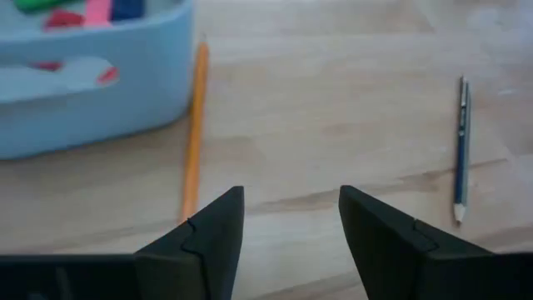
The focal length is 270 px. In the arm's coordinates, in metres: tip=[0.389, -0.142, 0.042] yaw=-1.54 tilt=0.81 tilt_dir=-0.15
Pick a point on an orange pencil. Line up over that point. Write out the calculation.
Orange pencil: pixel (202, 52)
Where the gripper would land: (269, 224)
Error right in the picture ≈ -0.050 m
Error up in the picture ≈ 0.126 m
Picture right, in the arm's axes = (cos(yaw), sin(yaw)) = (cos(-1.54), sin(-1.54)) = (0.031, -1.000)
Picture up, in the arm's axes = (-sin(yaw), cos(yaw)) = (1.000, 0.031)
Move = error right * picture right + error up * picture up = -0.050 * (0.031, -1.000) + 0.126 * (1.000, 0.031) = (0.124, 0.054) m
Goal = tip + move = (0.389, -0.142) + (0.124, 0.054) = (0.513, -0.088) m
Length of the move = sqrt(0.124^2 + 0.054^2) = 0.135 m
Lined up to begin with (within 0.02 m)? 0.135 >= 0.02, so no
